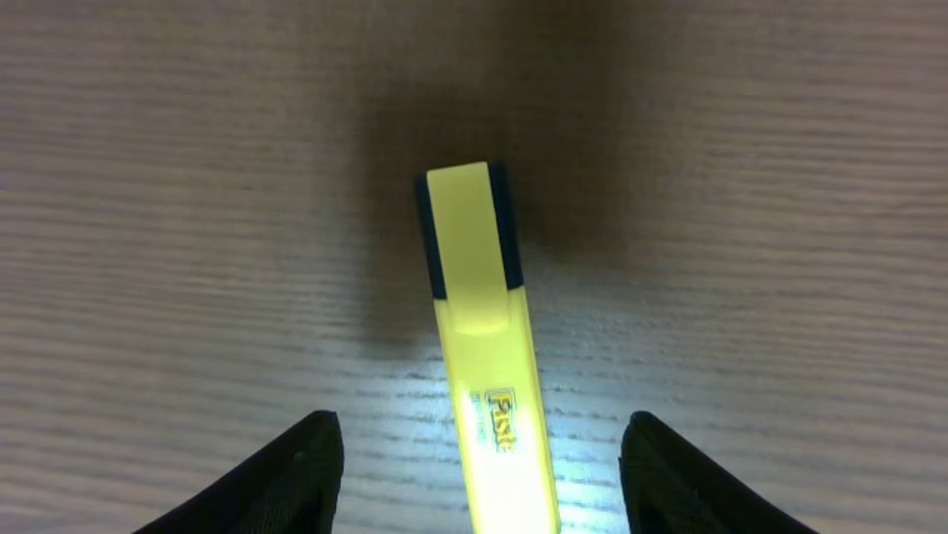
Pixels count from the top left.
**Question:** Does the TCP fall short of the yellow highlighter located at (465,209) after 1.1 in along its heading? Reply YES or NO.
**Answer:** YES

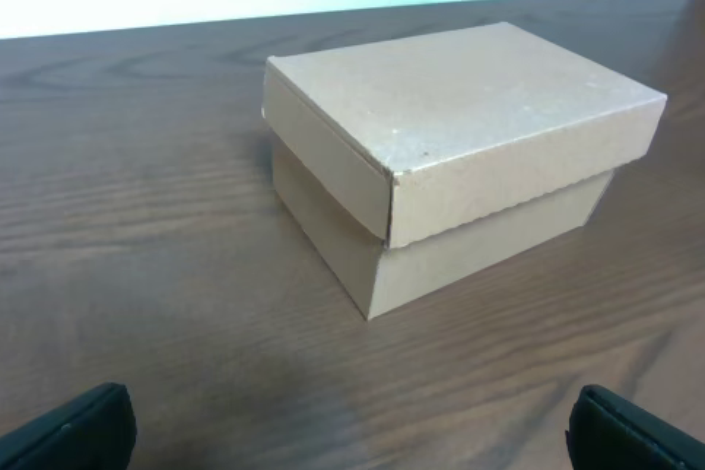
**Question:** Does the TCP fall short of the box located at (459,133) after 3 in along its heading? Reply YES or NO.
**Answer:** YES

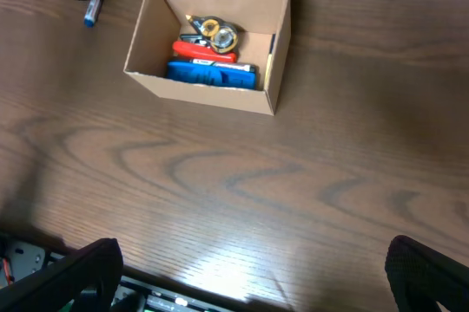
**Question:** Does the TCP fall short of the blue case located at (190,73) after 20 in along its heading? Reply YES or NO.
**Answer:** NO

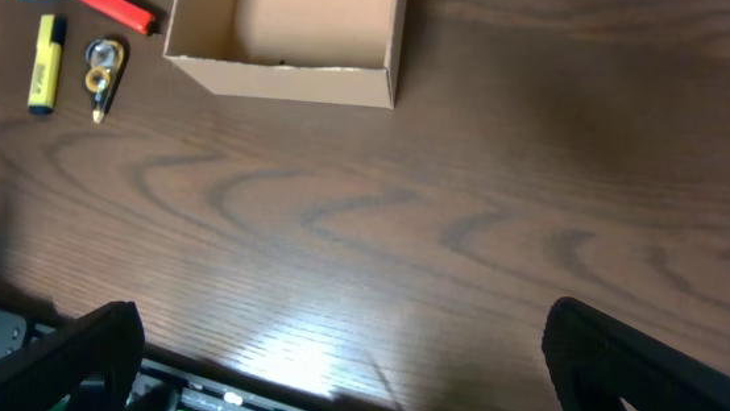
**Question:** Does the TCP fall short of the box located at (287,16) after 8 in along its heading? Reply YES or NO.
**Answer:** YES

